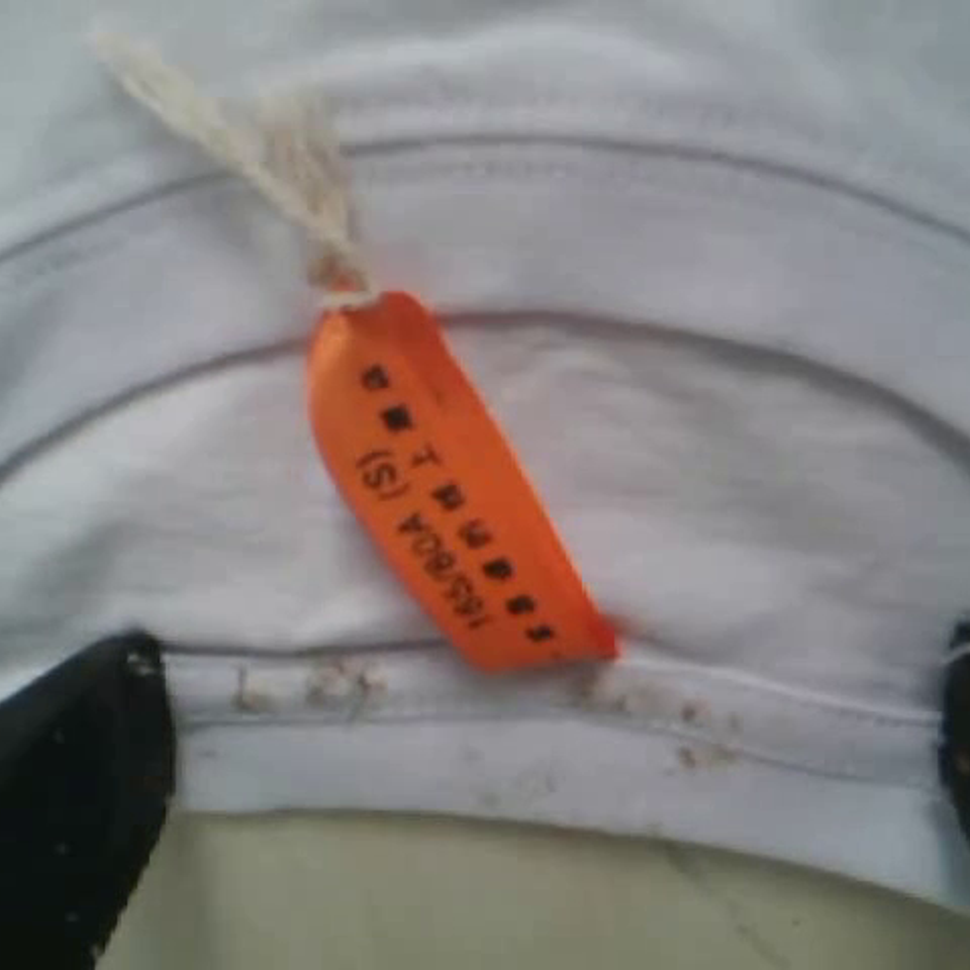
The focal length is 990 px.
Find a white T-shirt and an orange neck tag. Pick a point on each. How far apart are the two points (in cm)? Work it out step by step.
White T-shirt: pixel (813, 287), depth ≈ 10.1 cm
Orange neck tag: pixel (421, 463), depth ≈ 9.6 cm
Difference across the image ≈ 4.3 cm
Depth difference = 10.1 - 9.6 = 0.5 cm
Distance = sqrt(difference across the image^2 + depth difference^2) = sqrt(4.3^2 + 0.5^2) = 4.3 cm
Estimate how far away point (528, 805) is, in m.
0.128
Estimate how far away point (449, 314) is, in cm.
10.1
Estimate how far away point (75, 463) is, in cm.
10.7
